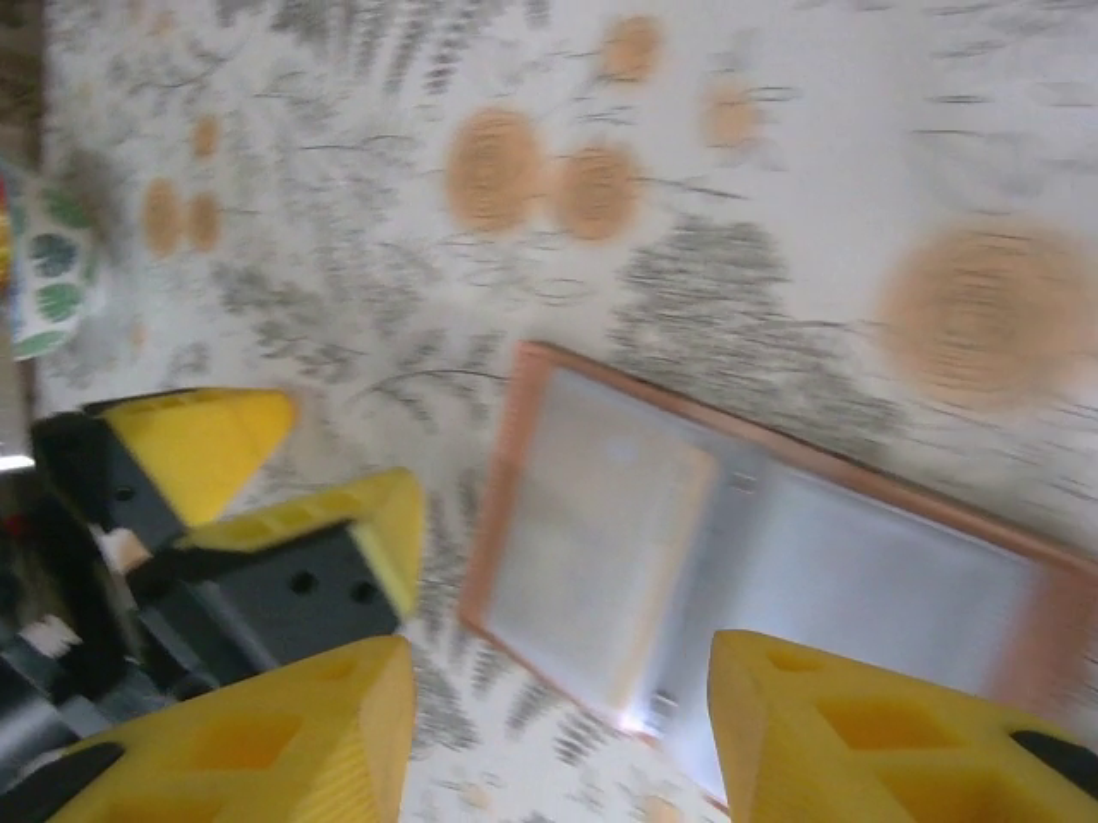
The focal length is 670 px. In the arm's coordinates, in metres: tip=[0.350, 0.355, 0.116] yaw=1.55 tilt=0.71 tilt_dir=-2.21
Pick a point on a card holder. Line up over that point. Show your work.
Card holder: at (892, 568)
Where the gripper would land: (780, 527)
Gap right in the picture ≈ 0.027 m
Gap up in the picture ≈ -0.007 m
Picture right, in the arm's axes = (cos(yaw), sin(yaw)) = (cos(1.55), sin(1.55)) = (0.021, 1.000)
Picture up, in the arm's axes = (-sin(yaw), cos(yaw)) = (-1.000, 0.021)
Move = gap right · picture right + gap up · picture up = 0.027 · (0.021, 1.000) + (-0.007) · (-1.000, 0.021) = (0.008, 0.027) m
Target = tip + move = (0.350, 0.355) + (0.008, 0.027) = (0.358, 0.382) m
Distance to move = √(0.008² + 0.027²) = 0.028 m
Lined up already (within 0.02 m)? 0.028 ≥ 0.02, so no
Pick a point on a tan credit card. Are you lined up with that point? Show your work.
Tan credit card: at (609, 549)
Where the gripper would land: (780, 527)
Gap right in the picture ≈ -0.053 m
Gap up in the picture ≈ -0.013 m
Picture right, in the arm's axes = (cos(yaw), sin(yaw)) = (cos(1.55), sin(1.55)) = (0.021, 1.000)
Picture up, in the arm's axes = (-sin(yaw), cos(yaw)) = (-1.000, 0.021)
Move = gap right · picture right + gap up · picture up = -0.053 · (0.021, 1.000) + (-0.013) · (-1.000, 0.021) = (0.012, -0.053) m
Target = tip + move = (0.350, 0.355) + (0.012, -0.053) = (0.362, 0.302) m
Distance to move = √(0.012² + (-0.053)²) = 0.054 m
Lined up (within 0.02 m)? 0.054 ≥ 0.02, so no
